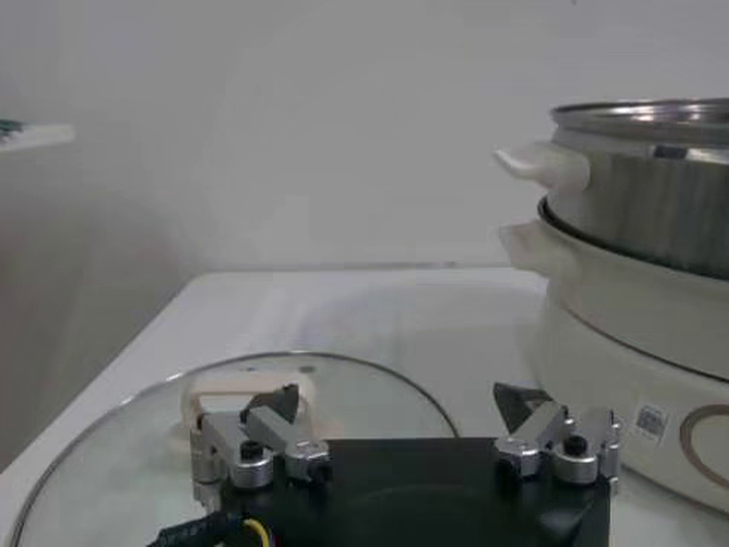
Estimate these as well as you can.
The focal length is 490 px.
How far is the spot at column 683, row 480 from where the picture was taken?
275 mm.
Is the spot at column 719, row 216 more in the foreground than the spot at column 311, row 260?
Yes.
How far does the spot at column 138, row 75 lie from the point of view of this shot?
609 mm.
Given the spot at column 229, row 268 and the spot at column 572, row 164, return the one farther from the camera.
The spot at column 229, row 268.
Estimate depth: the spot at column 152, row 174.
654 mm.
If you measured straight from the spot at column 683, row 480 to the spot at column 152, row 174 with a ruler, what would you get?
652 mm.
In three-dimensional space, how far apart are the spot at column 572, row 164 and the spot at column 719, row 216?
85 mm.
